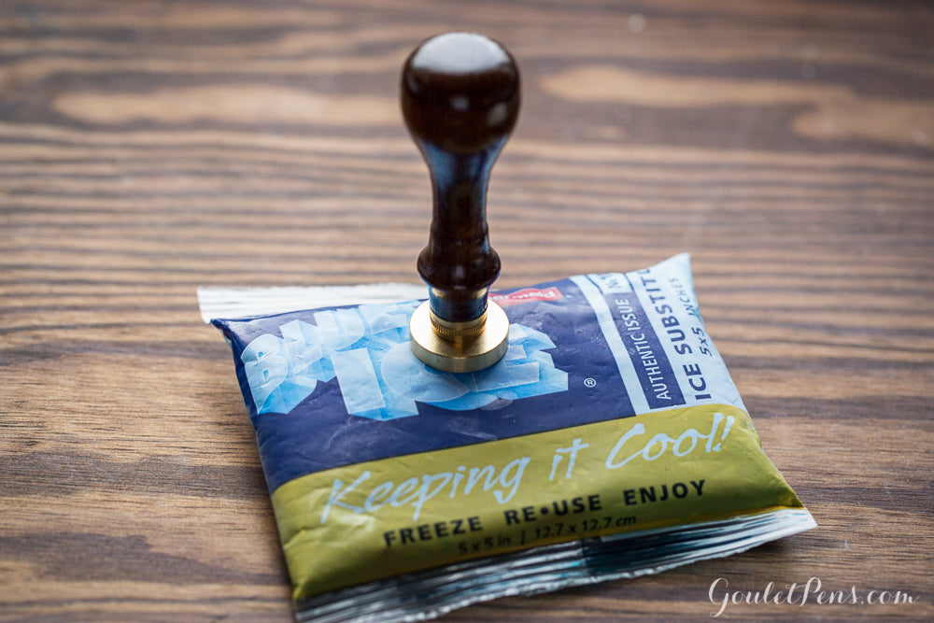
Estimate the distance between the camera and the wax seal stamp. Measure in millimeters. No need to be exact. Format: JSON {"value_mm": 307}
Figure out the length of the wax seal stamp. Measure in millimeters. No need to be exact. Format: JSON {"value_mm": 79}
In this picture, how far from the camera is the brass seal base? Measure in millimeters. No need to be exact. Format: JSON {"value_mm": 344}
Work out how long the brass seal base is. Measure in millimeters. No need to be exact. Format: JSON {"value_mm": 25}
